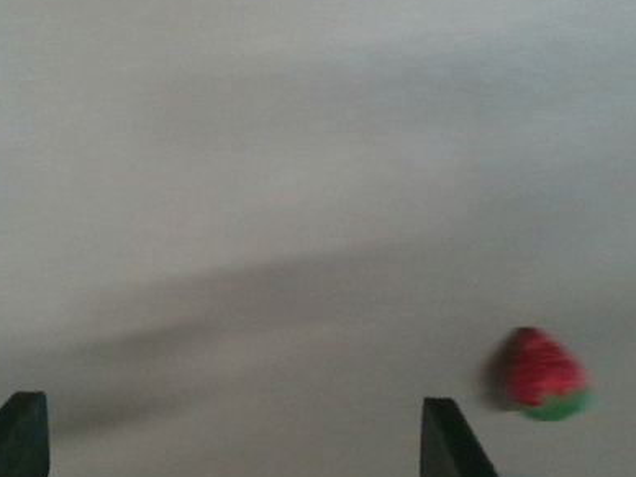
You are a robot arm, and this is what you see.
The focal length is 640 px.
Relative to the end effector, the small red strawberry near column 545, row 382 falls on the right.
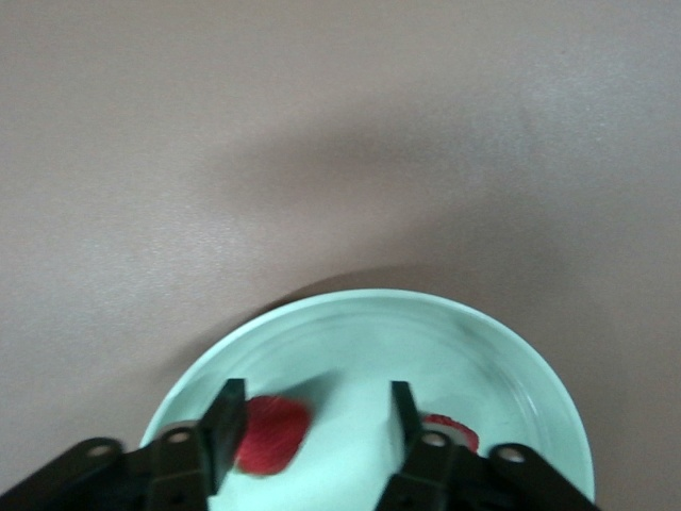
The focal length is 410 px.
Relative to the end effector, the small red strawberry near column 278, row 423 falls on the left.
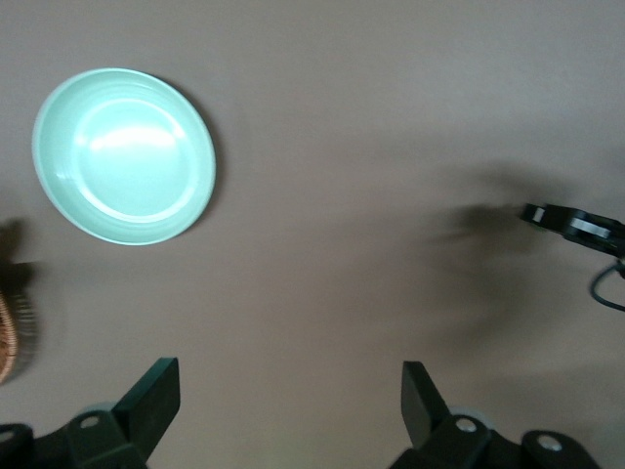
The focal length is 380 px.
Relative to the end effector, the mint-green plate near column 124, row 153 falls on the left.
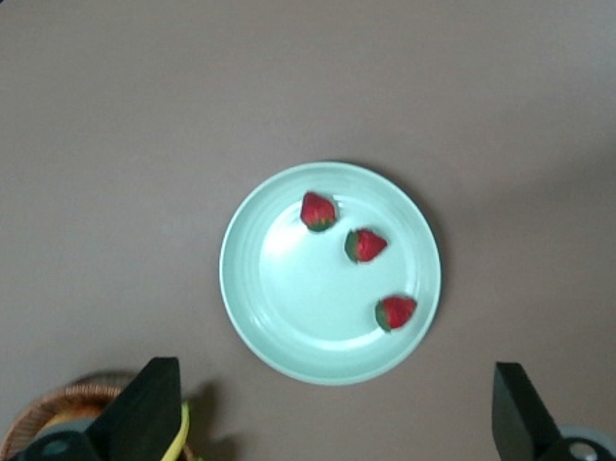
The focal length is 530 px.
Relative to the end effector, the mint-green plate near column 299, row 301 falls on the left.
